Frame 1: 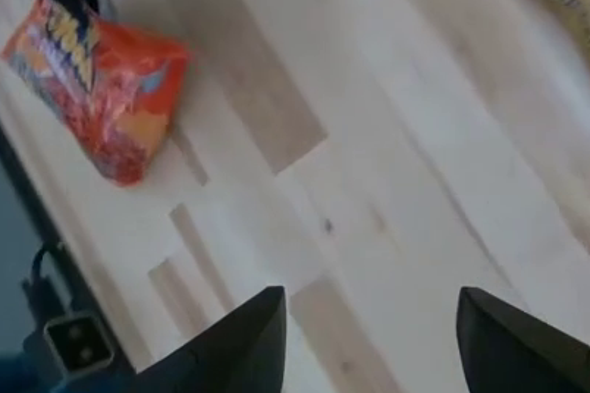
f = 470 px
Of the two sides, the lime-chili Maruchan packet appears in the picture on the left.
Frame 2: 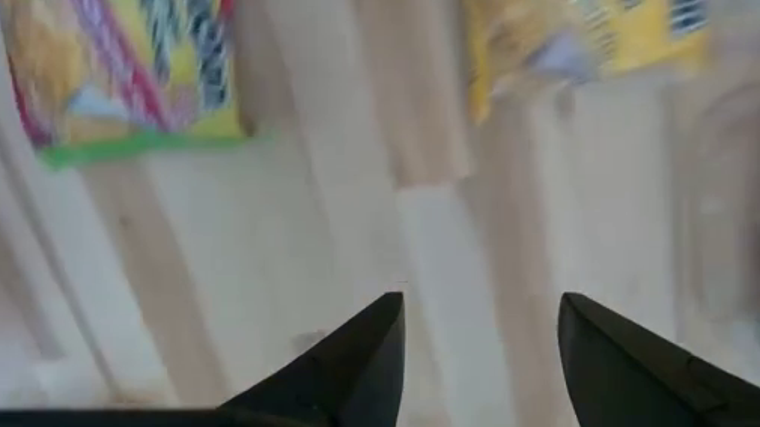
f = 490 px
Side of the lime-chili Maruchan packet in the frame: left.
